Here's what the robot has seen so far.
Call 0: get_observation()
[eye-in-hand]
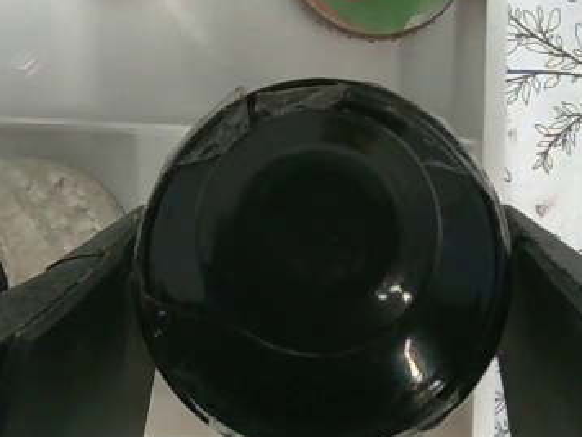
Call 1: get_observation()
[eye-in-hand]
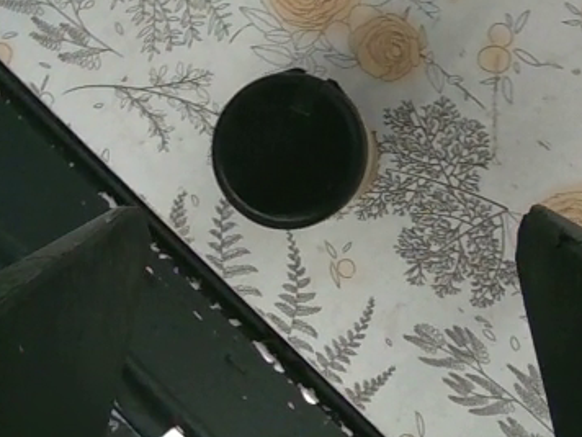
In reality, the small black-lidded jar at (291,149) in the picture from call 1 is 4.1 centimeters wide.
